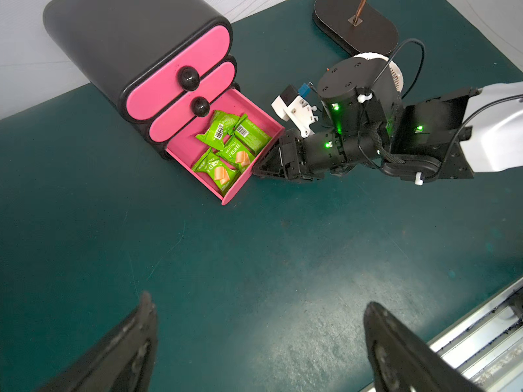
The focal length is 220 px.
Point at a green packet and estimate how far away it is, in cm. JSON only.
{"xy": [209, 164], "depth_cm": 39.3}
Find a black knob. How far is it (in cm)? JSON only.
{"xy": [187, 74], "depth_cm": 28.8}
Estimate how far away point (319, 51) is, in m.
0.50
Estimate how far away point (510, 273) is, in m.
0.37
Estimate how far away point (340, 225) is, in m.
0.39
